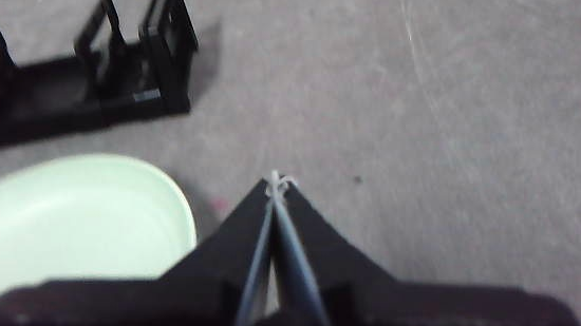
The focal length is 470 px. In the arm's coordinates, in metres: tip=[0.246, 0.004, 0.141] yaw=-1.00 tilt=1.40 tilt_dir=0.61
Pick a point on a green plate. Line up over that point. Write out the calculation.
Green plate: pixel (54, 241)
Where the gripper would land: below the image
Error right in the image ~ -0.168 m
Error up in the image ~ 0.113 m
Image right, in the arm's axes = (cos(yaw), sin(yaw)) = (cos(-1.00), sin(-1.00)) = (0.540, -0.841)
Image up, in the arm's axes = (-sin(yaw), cos(yaw)) = (0.841, 0.540)
Move = error right * image right + error up * image up = -0.168 * (0.540, -0.841) + 0.113 * (0.841, 0.540) = (0.004, 0.202) m
Target = tip + move = (0.246, 0.004) + (0.004, 0.202) = (0.250, 0.206) m
Distance to move = sqrt(0.004**2 + 0.202**2) = 0.202 m
Already lined up (within 0.02 m)? 0.202 >= 0.02, so no
